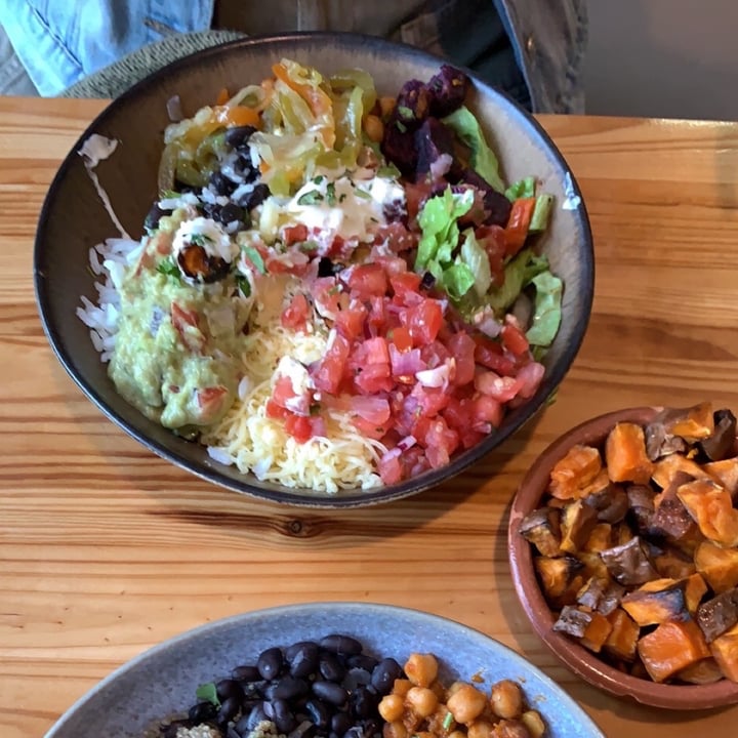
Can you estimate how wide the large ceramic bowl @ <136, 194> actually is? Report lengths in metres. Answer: From the image, the width of the large ceramic bowl @ <136, 194> is estimated at 0.237 m.
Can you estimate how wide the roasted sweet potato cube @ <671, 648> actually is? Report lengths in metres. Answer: From the image, the width of the roasted sweet potato cube @ <671, 648> is estimated at 0.024 m.
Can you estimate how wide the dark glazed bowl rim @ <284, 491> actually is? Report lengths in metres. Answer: From the image, the width of the dark glazed bowl rim @ <284, 491> is estimated at 0.218 m.
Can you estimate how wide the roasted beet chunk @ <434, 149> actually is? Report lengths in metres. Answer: From the image, the width of the roasted beet chunk @ <434, 149> is estimated at 0.017 m.
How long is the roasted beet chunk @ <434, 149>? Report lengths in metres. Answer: Physically, the roasted beet chunk @ <434, 149> is about 0.027 m in length.
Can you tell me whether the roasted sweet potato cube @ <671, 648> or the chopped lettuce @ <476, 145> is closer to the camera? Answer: Measured from the camera, the closer of the roasted sweet potato cube @ <671, 648> and the chopped lettuce @ <476, 145> is the roasted sweet potato cube.
